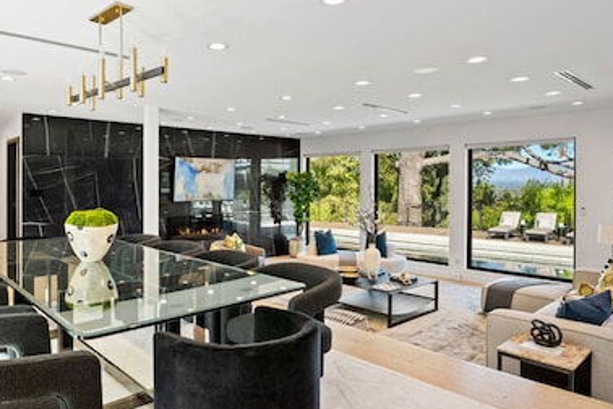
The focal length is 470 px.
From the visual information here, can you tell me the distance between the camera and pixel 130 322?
6.03 ft

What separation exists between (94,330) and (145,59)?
283 cm

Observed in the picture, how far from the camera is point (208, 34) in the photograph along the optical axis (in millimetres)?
3310

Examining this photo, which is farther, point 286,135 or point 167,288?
point 286,135

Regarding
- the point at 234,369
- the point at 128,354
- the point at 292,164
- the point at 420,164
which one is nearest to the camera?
the point at 234,369

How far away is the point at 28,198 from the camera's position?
6948 mm

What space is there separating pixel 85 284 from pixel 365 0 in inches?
90.4

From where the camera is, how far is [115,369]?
322cm

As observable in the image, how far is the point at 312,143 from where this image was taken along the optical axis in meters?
10.6

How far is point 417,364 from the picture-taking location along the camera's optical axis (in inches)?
137

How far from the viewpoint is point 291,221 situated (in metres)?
10.8

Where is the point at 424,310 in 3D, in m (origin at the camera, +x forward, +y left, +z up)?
(6.08, -1.43, -1.31)

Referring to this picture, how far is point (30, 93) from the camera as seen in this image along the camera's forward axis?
210 inches

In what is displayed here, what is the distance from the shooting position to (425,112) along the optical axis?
7.08 m

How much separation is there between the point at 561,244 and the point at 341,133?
14.5 ft

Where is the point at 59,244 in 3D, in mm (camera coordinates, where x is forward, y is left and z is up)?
(4158, 2302, -365)

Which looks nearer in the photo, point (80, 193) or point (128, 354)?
point (128, 354)

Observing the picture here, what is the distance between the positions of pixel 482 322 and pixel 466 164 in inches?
129

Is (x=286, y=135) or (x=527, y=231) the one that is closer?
(x=527, y=231)

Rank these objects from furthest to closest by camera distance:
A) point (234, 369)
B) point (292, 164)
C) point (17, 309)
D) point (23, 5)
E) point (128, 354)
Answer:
point (292, 164) → point (128, 354) → point (23, 5) → point (17, 309) → point (234, 369)

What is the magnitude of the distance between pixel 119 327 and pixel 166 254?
1.92 m

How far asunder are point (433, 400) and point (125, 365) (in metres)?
2.09

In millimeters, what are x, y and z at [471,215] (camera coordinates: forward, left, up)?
(8356, -2771, -157)
